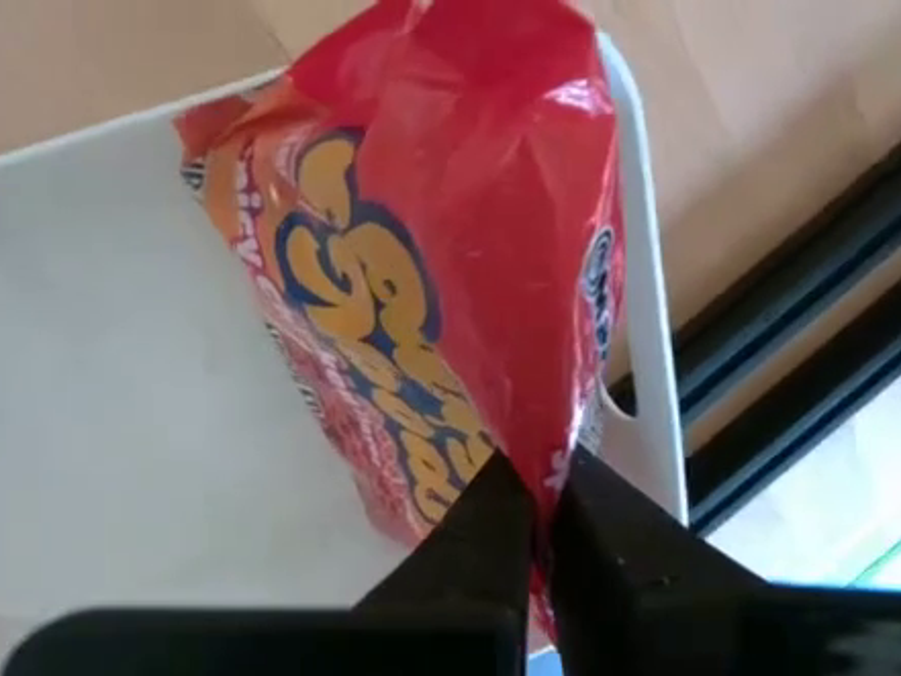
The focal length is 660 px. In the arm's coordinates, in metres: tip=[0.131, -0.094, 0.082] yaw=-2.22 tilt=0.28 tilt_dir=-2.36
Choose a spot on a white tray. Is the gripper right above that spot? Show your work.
White tray: pixel (54, 409)
Going straight down, the gripper lands at: (407, 303)
Error right in the image ≈ -0.099 m
Error up in the image ≈ -0.020 m
Image right, in the arm's axes = (cos(yaw), sin(yaw)) = (cos(-2.22), sin(-2.22)) = (-0.605, -0.797)
Image up, in the arm's axes = (-sin(yaw), cos(yaw)) = (0.797, -0.605)
Move = error right * image right + error up * image up = -0.099 * (-0.605, -0.797) + (-0.020) * (0.797, -0.605) = (0.044, 0.091) m
Goal = tip + move = (0.131, -0.094) + (0.044, 0.091) = (0.175, -0.003) m
Distance to move = sqrt(0.044^2 + 0.091^2) = 0.101 m
Lined up (within 0.02 m)? 0.101 >= 0.02, so no
